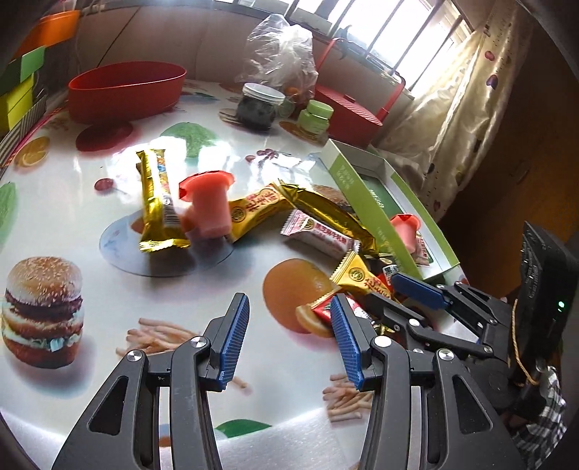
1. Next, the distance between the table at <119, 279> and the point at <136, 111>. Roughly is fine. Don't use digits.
ten inches
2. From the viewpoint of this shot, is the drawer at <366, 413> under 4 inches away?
drawer not found
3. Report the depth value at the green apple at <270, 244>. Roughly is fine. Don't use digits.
no green apple visible
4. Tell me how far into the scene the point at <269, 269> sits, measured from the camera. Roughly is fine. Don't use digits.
seven inches
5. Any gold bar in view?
yes
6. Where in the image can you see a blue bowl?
blue bowl not found
